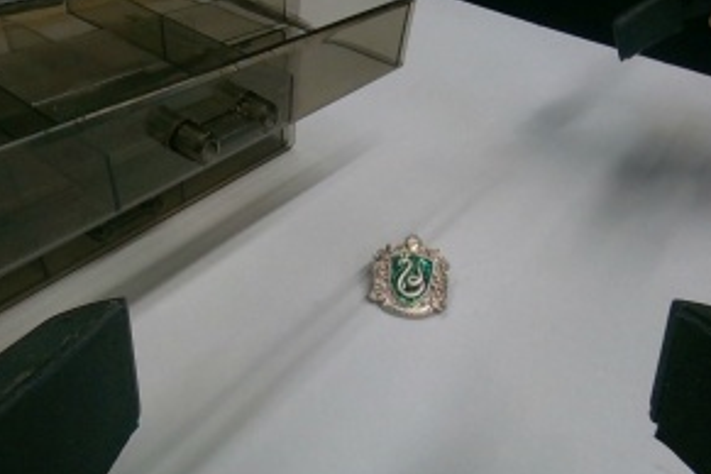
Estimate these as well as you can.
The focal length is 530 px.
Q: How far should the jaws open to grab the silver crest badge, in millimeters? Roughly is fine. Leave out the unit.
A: 33
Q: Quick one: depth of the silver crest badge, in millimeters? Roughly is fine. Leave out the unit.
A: 232
